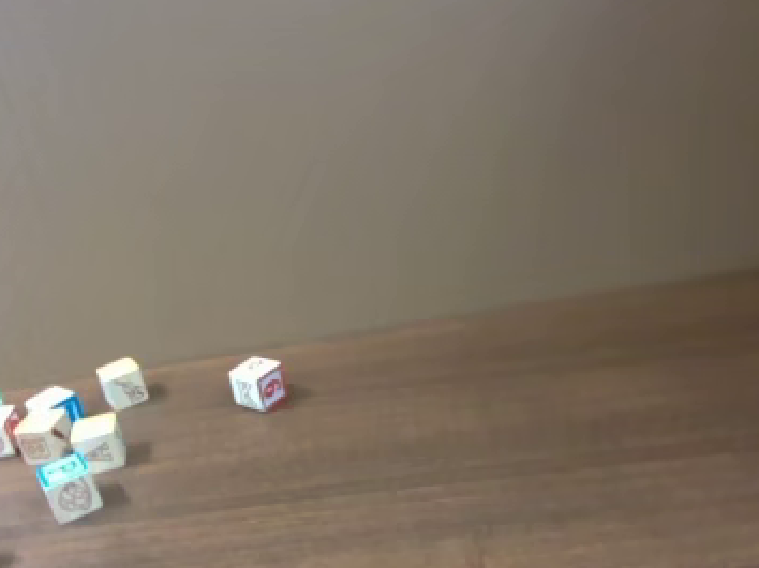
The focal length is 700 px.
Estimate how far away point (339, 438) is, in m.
0.480
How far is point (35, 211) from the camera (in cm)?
58.3
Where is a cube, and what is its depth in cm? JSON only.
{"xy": [258, 380], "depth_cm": 51.9}
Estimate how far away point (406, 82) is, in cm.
54.3
